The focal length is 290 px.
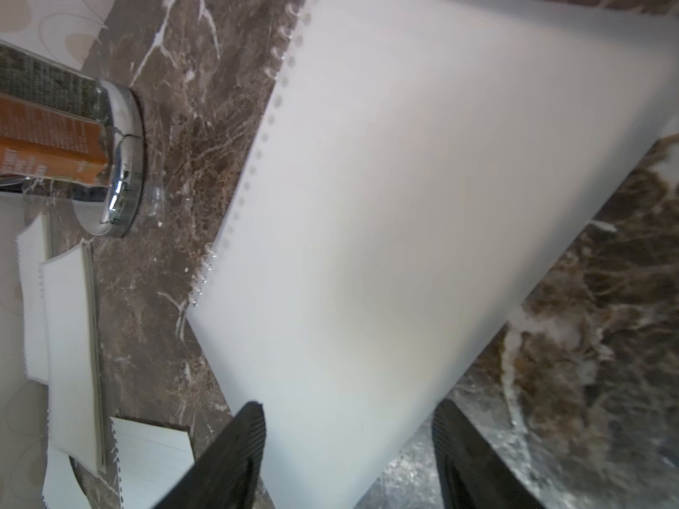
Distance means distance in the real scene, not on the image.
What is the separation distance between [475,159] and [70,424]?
0.559 meters

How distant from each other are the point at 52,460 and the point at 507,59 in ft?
2.495

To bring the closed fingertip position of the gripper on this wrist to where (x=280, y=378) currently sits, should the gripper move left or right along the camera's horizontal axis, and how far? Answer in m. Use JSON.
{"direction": "left", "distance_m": 0.038}

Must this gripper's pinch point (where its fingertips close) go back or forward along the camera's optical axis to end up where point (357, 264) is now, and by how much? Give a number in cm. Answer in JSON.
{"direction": "forward", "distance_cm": 4.2}

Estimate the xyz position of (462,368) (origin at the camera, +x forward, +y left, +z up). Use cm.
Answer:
(11.1, -4.9, -4.2)

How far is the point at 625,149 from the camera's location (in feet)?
0.271

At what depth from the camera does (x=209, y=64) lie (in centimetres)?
20.8

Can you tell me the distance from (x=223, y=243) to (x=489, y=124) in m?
0.171

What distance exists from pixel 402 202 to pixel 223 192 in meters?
0.133

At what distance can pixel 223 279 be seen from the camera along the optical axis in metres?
0.200

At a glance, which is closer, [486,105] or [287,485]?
[486,105]

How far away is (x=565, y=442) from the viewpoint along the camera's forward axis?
0.304 ft

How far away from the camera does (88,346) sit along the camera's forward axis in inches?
14.11

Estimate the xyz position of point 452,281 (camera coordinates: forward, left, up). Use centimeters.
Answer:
(11.3, -4.5, -1.0)

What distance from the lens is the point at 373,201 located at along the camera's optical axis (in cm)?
13.2

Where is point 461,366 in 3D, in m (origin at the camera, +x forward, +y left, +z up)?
(0.111, -0.048, -0.041)

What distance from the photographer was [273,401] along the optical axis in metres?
0.173

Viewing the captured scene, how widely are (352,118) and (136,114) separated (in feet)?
0.791

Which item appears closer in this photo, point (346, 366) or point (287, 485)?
point (346, 366)

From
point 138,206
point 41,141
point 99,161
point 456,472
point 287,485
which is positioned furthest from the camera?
point 138,206

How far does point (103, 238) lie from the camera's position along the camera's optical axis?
1.105 feet

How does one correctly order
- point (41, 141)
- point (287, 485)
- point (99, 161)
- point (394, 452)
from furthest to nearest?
point (99, 161) > point (41, 141) > point (287, 485) > point (394, 452)

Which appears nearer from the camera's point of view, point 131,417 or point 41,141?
point 41,141

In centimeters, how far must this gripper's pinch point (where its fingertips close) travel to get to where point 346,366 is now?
4.7

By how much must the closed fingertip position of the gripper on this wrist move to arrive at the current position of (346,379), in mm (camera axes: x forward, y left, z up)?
(47, -1, -8)

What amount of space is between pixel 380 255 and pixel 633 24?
10.6cm

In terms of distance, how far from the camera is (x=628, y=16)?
81 mm
